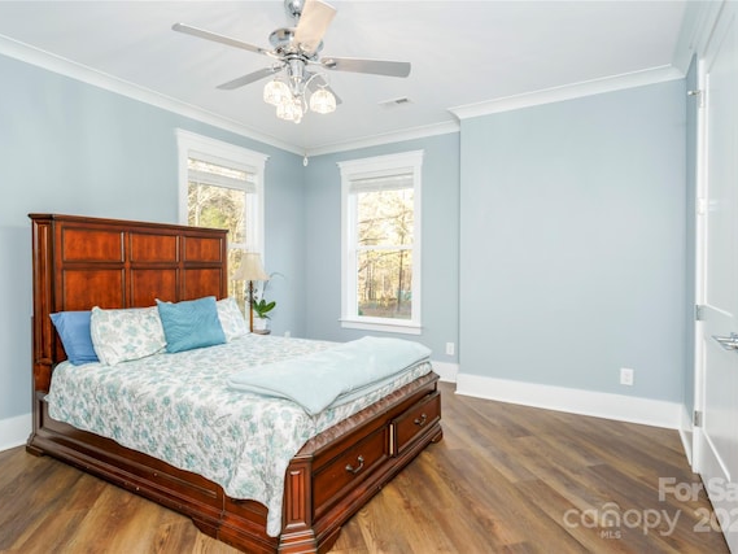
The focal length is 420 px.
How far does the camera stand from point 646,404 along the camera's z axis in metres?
3.18

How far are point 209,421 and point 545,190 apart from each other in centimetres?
312

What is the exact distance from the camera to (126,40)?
108 inches

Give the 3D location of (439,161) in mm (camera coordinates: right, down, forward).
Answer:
(743, -1220, 4399)

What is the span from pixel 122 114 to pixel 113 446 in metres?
2.56

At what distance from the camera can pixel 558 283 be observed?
3518mm

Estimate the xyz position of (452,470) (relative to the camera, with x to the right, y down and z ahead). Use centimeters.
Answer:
(50, 115, 249)

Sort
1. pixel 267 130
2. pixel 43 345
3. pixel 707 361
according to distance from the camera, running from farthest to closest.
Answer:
pixel 267 130
pixel 43 345
pixel 707 361

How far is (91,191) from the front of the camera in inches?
127

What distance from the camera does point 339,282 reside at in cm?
509

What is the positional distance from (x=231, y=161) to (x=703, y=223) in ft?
13.1

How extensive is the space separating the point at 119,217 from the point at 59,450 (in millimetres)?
1752

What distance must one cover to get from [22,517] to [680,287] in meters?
4.27

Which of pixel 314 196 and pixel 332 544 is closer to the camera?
pixel 332 544

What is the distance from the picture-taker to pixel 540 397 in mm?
3591

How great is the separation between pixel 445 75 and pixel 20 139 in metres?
3.02

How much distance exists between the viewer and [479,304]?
12.7ft

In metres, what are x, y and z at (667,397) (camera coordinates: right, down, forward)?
(2.26, 0.91, 3.12)

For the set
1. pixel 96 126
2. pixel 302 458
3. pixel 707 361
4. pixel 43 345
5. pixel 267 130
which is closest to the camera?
pixel 302 458

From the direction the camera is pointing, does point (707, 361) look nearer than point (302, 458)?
No

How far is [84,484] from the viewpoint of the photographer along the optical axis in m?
2.35

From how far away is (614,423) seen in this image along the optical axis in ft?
10.4
